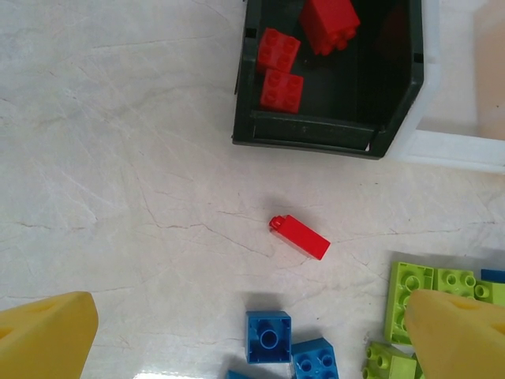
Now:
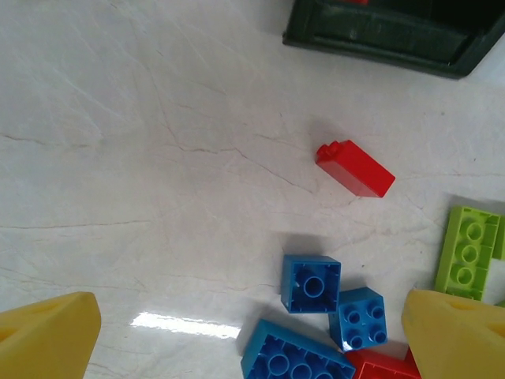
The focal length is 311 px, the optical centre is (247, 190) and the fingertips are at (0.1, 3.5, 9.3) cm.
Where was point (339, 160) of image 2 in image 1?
[282, 231]
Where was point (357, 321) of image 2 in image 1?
[309, 369]
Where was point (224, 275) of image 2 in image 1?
[196, 331]
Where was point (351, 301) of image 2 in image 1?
[304, 351]
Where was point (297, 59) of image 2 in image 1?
[250, 150]
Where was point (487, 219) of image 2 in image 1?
[424, 272]
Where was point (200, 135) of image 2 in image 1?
[173, 214]
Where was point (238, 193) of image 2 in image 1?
[206, 260]
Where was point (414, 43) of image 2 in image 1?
[335, 137]
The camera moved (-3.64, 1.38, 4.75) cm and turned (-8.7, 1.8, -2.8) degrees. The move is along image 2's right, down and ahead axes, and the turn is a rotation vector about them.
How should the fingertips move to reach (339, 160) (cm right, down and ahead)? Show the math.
In image 1: (282, 231)
Lens distortion: small
With the camera's turn undone = (282, 231) rotated by (8.7, -1.8, 2.8) degrees = (271, 185)
Parallax in x = 271 − 339 = -68 px
Pixels from centre = 271 − 247 = 24 px
Depth = (focal length × move right − pixels from centre × move ahead) / parallax = (311 × (-3.64) − 24 × 4.75) / (-68) = (-1132.04 − 114) / (-68) = -1246.04 / (-68) = 18.3 cm
Right of the camera = (x − centre x) × depth / focal length = (339 − 247) × 18.3 / 311 = 5.4 cm
Down from the camera = (y − centre y) × depth / focal length = (160 − 190) × 18.3 / 311 = -1.8 cm
Offset = (right, down, depth) − fingertips = (5.4, -1.8, 18.3) − (0.1, 3.5, 9.3) = (5.3, -5.3, 9.0) cm
Between the fingers? no
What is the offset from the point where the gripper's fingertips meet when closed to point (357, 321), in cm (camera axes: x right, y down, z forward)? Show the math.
In image 1: (309, 369)
Lens distortion: small
With the camera's turn undone = (309, 369) rotated by (8.7, -1.8, 2.8) degrees = (288, 312)
Parallax in x = 288 − 357 = -69 px
Pixels from centre = 288 − 247 = 41 px
Depth = (focal length × move right − pixels from centre × move ahead) / parallax = (311 × (-3.64) − 41 × 4.75) / (-69) = (-1132.04 − 194.75) / (-69) = -1326.79 / (-69) = 19.2 cm
Right of the camera = (x − centre x) × depth / focal length = (357 − 247) × 19.2 / 311 = 6.8 cm
Down from the camera = (y − centre y) × depth / focal length = (321 − 190) × 19.2 / 311 = 8.1 cm
Offset = (right, down, depth) − fingertips = (6.8, 8.1, 19.2) − (0.1, 3.5, 9.3) = (6.7, 4.6, 9.9) cm
Between the fingers? no
